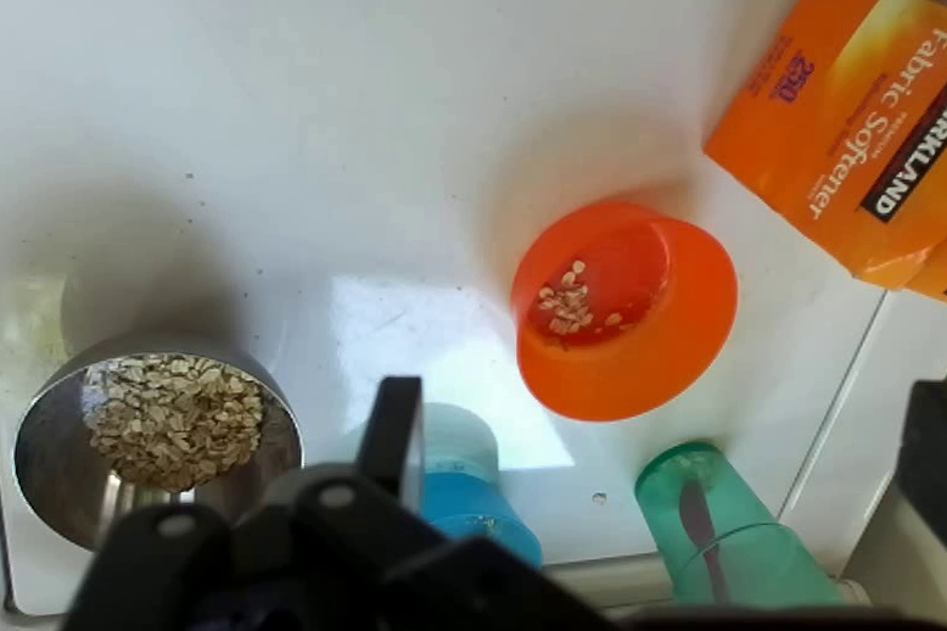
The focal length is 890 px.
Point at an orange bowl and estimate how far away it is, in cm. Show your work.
Pixel: (626, 278)
Endpoints: (624, 202), (624, 418)
Size in the image = 418 - 202 = 216 px
Real size: about 11.5 cm
Depth = focal length * real size / size in the image = 890 * 11.5 / 216 = 47.4 cm
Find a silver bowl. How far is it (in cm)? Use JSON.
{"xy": [79, 497], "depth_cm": 41.2}
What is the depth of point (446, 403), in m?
0.50
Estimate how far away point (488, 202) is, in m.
0.44
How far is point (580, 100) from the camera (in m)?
0.42
